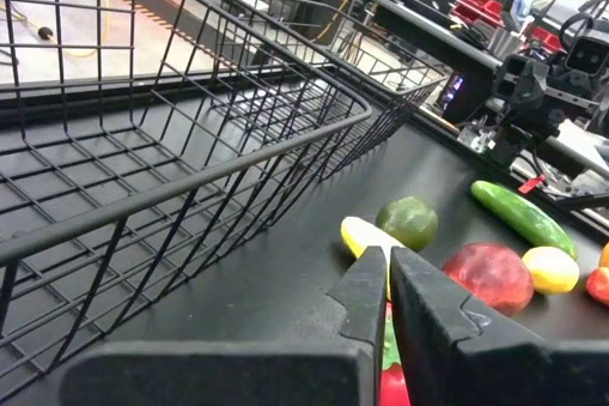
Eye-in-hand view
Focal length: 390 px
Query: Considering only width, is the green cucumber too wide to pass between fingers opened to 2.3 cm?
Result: Yep
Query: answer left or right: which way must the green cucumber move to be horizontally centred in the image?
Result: left
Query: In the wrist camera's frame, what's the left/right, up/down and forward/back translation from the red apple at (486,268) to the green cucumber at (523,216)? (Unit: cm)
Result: right by 13.0; up by 2.9; forward by 22.6
